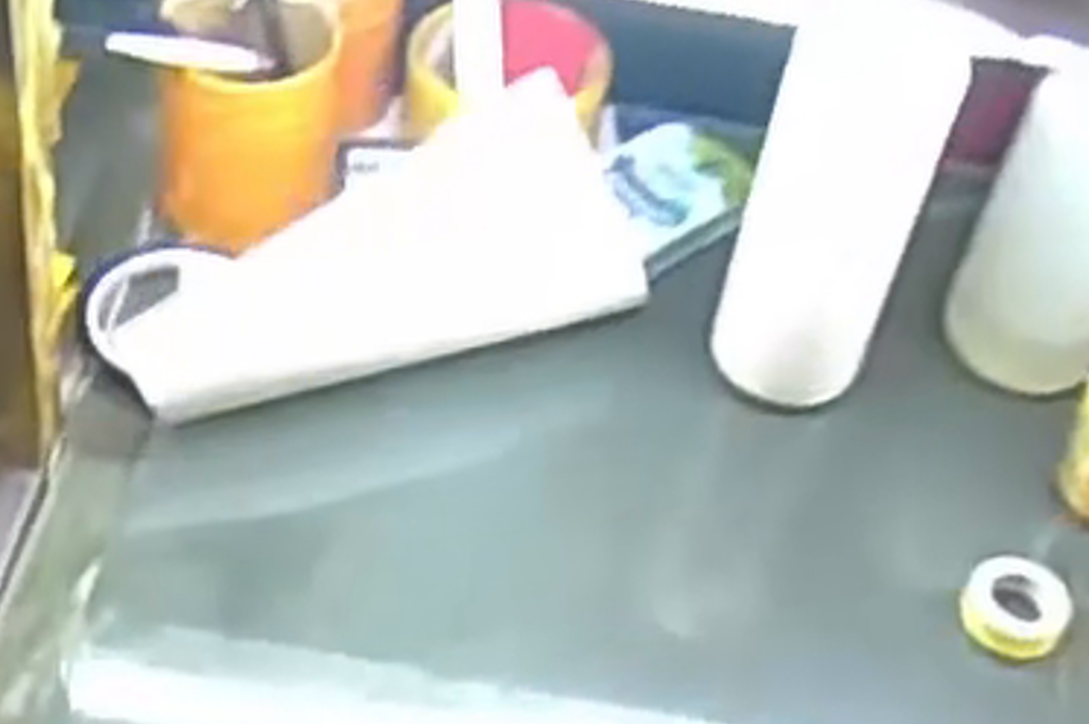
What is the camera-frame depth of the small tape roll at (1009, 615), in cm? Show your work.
Opposite edges: (957, 608), (1074, 608)
Actual span parallel to the image plane ≈ 4.6 cm
Span in the image = 1074 - 957 = 117 px
Focal length ≈ 1930 px
Depth = focal length × actual span / span in the image = 1930 × 4.6 / 117 = 75.9 cm
